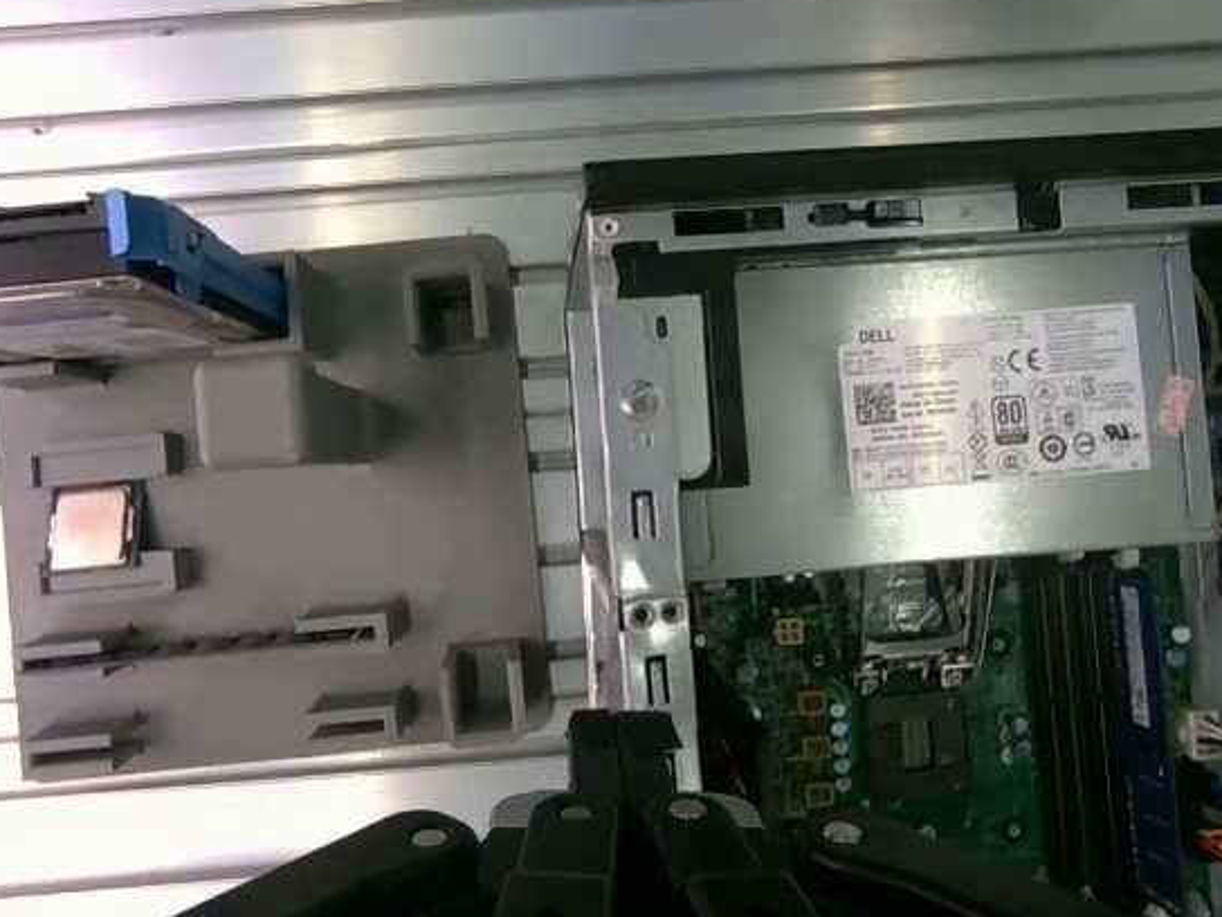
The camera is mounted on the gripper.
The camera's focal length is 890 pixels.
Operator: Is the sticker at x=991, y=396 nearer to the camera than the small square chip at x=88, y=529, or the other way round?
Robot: the sticker
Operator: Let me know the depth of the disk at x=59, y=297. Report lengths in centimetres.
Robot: 23 cm
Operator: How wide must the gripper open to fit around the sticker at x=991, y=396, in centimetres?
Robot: 4 cm
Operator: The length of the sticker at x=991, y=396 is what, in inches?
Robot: 3 in
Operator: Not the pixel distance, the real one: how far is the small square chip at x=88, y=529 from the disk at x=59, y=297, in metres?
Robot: 0.16 m
